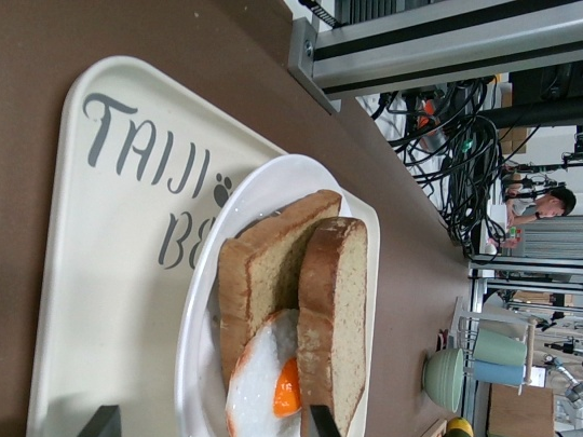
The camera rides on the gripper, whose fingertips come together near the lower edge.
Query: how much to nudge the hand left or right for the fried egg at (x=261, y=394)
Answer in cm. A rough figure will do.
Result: Looks like 2 cm to the right.
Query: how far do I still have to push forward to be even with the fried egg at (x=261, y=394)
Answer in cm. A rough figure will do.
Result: 6 cm more.
